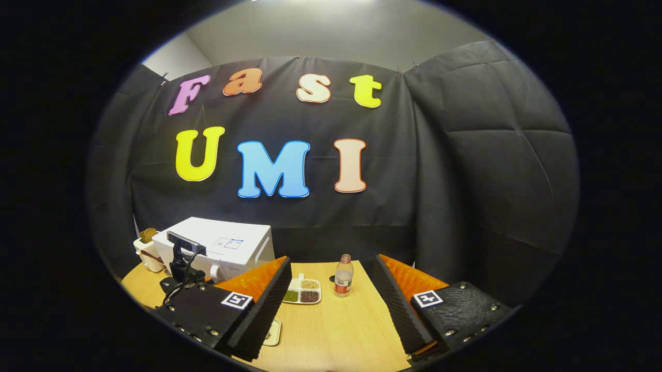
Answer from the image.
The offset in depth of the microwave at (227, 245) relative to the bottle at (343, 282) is -6.6 cm.
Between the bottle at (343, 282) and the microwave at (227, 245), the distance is 36.5 cm.
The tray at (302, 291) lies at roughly 46.1 cm from the camera.
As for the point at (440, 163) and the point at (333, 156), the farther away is the point at (333, 156).
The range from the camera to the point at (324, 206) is 72.0 cm.
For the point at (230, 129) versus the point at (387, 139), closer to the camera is the point at (230, 129).
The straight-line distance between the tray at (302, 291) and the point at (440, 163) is 75.8 cm.
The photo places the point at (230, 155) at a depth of 61.2 cm.
